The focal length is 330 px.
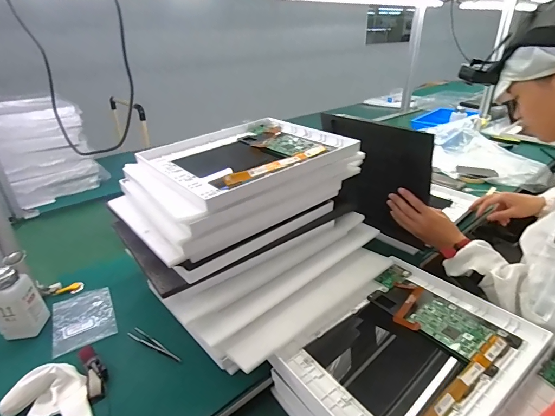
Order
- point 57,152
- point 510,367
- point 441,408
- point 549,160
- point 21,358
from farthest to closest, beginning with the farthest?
point 549,160
point 57,152
point 21,358
point 510,367
point 441,408

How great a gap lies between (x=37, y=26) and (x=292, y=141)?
26.12 inches

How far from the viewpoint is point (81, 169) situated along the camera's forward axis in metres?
1.062

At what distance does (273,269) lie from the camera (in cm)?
53.2

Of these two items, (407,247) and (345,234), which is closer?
(345,234)

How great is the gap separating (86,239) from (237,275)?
2.509 feet

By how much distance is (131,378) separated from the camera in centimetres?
48.4

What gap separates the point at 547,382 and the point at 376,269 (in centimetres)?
25.6

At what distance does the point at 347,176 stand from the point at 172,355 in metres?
0.412

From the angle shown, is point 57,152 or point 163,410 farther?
point 57,152

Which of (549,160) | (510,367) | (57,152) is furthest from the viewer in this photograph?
(549,160)

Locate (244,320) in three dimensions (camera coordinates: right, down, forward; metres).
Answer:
(-0.047, 0.159, 0.466)

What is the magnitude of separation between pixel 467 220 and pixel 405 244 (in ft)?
0.777

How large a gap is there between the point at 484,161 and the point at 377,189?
686mm

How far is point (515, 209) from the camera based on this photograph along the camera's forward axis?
78.1cm

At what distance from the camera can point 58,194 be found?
103.6 cm

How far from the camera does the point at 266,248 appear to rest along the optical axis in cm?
53.3

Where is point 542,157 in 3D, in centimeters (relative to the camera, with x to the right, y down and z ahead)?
(100.4, -19.0, 126.4)

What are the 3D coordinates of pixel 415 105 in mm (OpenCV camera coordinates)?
(855, -636, 2059)

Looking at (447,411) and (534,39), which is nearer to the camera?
(447,411)

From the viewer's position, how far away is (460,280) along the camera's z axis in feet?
2.065

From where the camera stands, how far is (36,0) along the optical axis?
2.305 feet

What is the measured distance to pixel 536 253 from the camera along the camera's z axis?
54.2 centimetres
